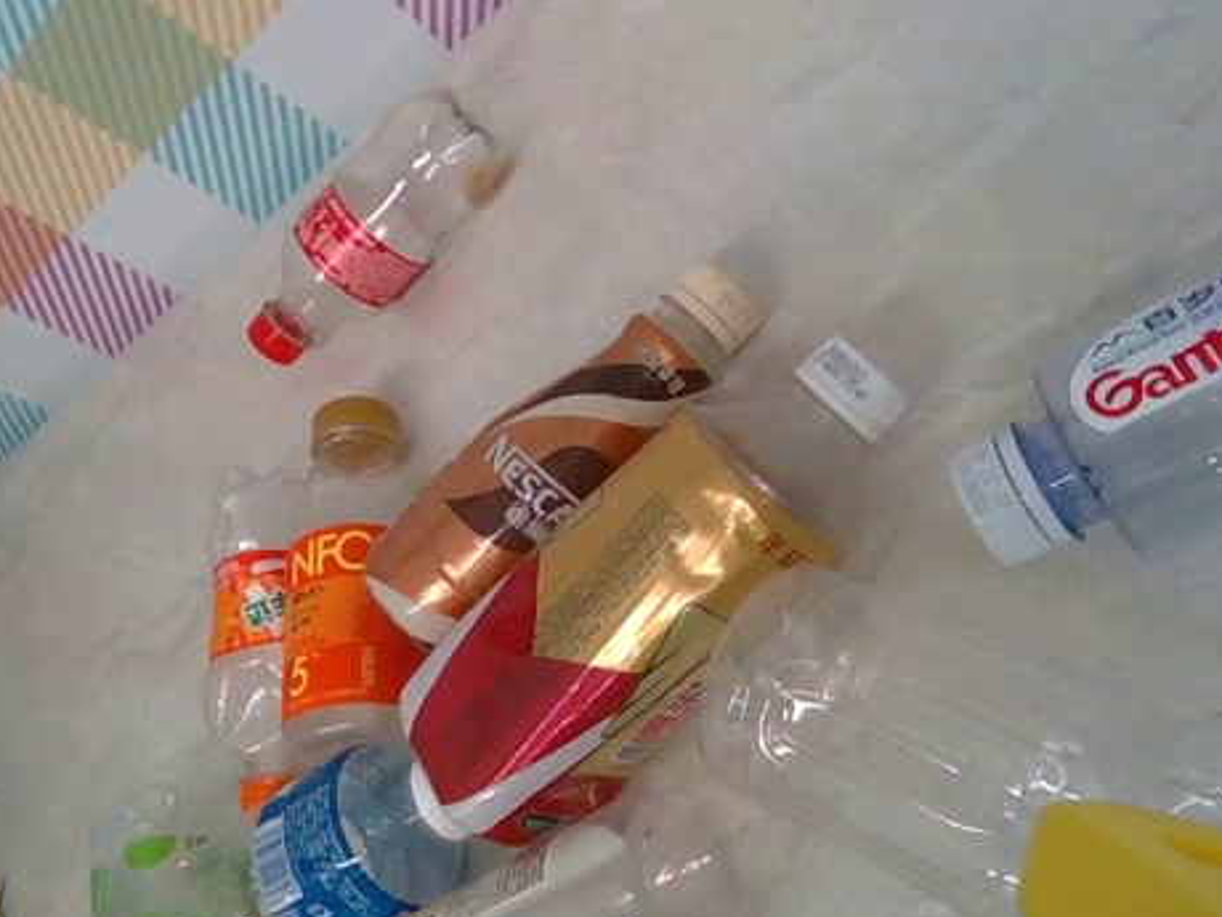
Query: To get the blue-labelled bottle near <1199, 405> centred in the shot as soon as possible, should the camera turn right or left?
Result: right
Query: If the blue-labelled bottle near <1199, 405> tows the white cap near <1000, 490> behind it, which way is the pair heading in the image, right or left?
Result: right
